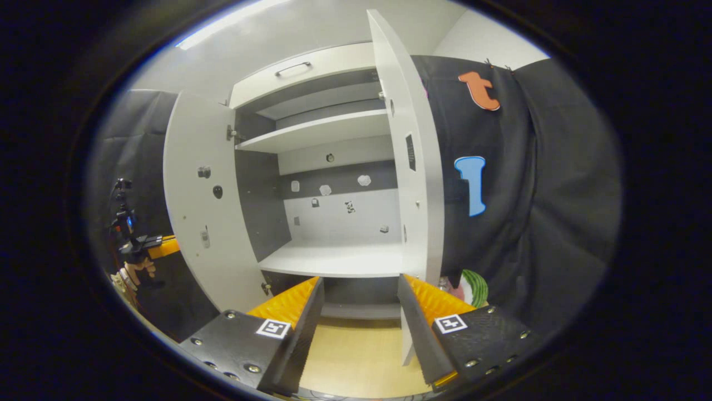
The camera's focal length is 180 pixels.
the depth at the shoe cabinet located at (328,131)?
42.9 cm
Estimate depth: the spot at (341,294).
60.6 cm
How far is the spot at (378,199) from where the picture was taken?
61.3 cm
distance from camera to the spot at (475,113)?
44.6 cm
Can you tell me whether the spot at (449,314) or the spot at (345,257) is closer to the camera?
The spot at (449,314)
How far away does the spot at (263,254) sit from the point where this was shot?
50.7 cm
